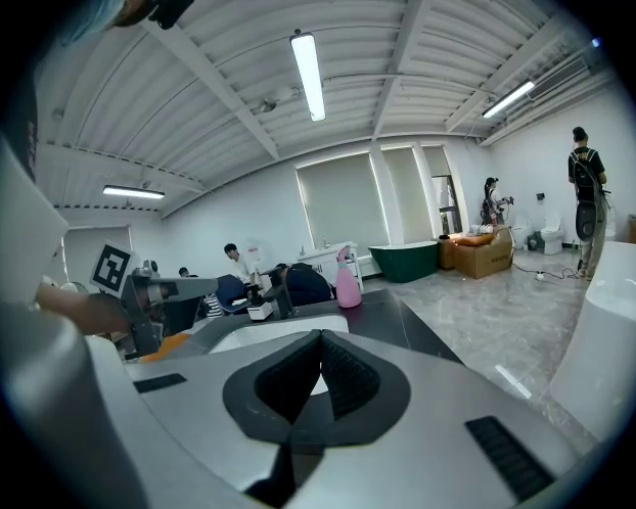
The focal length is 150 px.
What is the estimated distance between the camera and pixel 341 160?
9.569 ft

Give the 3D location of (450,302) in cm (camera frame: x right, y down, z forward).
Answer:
(154.1, 55.9, 143.1)

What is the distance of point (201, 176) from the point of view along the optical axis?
263.3cm

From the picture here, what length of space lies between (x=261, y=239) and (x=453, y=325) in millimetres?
3361

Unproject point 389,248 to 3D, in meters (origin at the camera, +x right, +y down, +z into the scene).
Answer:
(1.178, -0.092, 2.422)

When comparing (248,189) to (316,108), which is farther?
(248,189)

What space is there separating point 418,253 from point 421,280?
1.454 ft

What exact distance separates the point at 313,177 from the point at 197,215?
2954mm

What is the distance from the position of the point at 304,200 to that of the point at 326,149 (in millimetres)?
1178

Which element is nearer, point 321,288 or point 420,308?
point 420,308

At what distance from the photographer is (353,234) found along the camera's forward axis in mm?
3093

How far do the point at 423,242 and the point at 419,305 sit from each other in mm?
1453

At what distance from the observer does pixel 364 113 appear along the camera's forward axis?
2.048 meters

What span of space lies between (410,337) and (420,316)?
1.511 m

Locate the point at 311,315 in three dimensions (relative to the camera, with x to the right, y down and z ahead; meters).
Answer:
(-0.024, 0.219, 0.534)

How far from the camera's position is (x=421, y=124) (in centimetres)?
226.1

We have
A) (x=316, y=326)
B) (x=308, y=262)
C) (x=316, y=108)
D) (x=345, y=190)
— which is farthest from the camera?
(x=345, y=190)

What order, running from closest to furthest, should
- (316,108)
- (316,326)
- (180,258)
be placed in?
(316,326) < (316,108) < (180,258)

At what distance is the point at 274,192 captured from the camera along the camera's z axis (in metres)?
3.018

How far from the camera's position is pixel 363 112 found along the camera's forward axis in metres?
2.020

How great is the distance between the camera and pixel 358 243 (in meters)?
3.107

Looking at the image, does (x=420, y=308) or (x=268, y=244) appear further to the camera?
(x=268, y=244)

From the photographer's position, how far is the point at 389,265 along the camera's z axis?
2.441 metres
